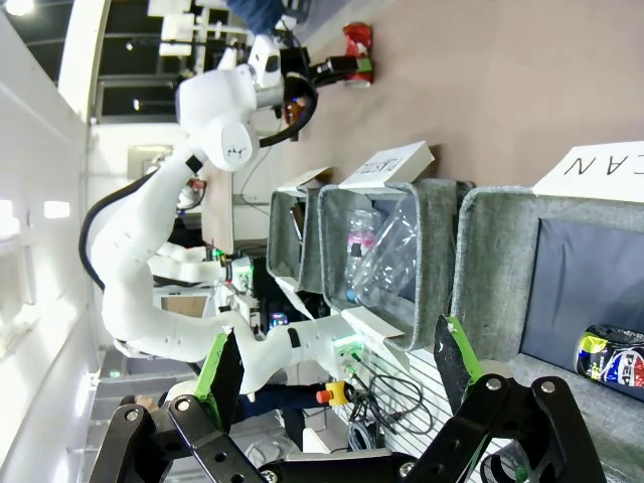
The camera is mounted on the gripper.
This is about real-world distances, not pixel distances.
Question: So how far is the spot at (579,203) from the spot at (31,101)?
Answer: Best guess: 394.7 cm.

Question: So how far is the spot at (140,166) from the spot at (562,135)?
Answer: Best guess: 608.7 cm.

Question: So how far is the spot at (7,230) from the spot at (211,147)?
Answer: Best guess: 278.7 cm.

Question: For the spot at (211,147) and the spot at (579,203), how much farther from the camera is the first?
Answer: Looks like 24.1 cm.

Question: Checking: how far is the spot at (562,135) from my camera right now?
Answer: About 32.2 cm from the camera.

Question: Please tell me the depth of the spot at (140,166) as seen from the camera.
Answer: Looks like 534.9 cm.

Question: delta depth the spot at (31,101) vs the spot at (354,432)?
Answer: The spot at (31,101) is 146.1 cm farther back.

